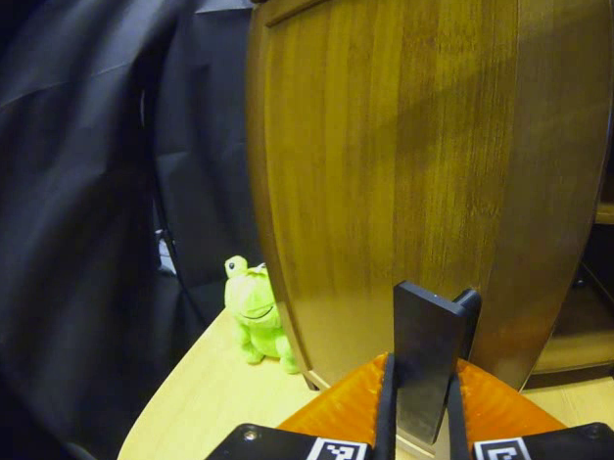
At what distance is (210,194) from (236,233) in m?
0.128

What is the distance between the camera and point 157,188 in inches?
26.21

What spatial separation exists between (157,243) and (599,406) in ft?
3.077

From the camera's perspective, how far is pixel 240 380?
0.510 meters

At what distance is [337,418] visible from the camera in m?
0.085

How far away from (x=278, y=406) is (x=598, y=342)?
52.3 centimetres

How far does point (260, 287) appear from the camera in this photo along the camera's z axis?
0.483m

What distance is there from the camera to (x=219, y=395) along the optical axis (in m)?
0.474

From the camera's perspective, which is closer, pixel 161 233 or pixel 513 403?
pixel 513 403

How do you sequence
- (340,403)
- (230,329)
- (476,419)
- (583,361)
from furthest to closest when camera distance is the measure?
(230,329)
(583,361)
(340,403)
(476,419)

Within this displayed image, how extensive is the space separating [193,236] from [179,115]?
0.311 meters

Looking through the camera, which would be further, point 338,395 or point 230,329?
point 230,329

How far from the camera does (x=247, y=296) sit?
1.580 feet

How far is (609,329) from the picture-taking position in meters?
0.299

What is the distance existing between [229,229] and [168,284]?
226mm

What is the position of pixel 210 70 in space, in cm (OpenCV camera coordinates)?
(-25.7, -39.2, 61.7)

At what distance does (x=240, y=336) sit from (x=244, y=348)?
3.4 centimetres

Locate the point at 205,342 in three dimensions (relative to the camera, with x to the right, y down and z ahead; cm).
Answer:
(-23.5, 26.0, 61.1)

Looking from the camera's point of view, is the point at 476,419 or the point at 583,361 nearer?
the point at 476,419

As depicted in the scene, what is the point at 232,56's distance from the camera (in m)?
0.611

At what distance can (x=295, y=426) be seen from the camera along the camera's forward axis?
82 mm

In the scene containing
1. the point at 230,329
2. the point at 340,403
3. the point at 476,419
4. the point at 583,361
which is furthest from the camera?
the point at 230,329

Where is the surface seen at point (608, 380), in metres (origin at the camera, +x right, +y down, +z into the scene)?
(0.453, 0.306, 0.276)
